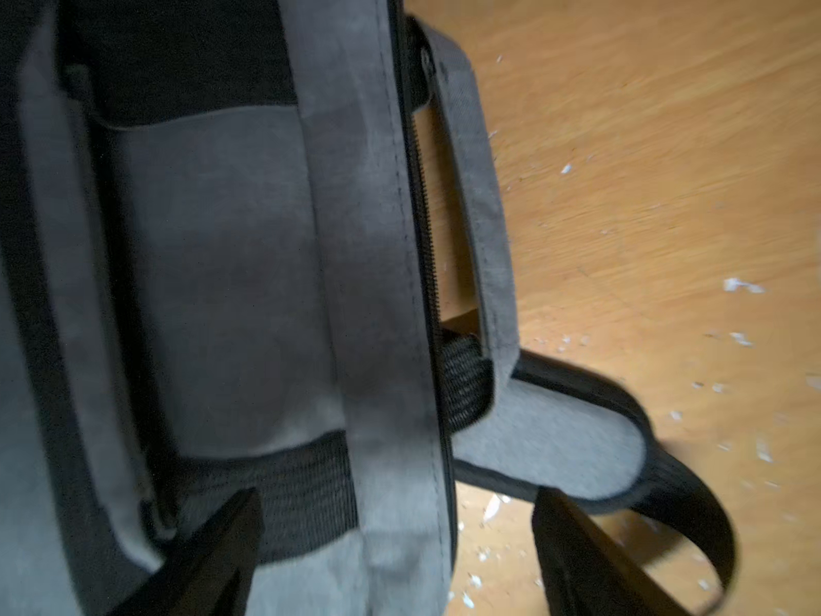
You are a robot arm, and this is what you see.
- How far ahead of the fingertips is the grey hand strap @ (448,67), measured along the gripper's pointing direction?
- Looks like 95 millimeters.
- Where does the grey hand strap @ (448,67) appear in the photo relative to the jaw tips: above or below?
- The grey hand strap @ (448,67) appears above the jaw tips in the photo.
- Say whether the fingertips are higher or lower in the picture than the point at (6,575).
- The fingertips are higher in the picture.
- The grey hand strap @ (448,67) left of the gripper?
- No.
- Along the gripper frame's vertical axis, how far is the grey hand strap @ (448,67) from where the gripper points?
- Shift 105 millimeters up.
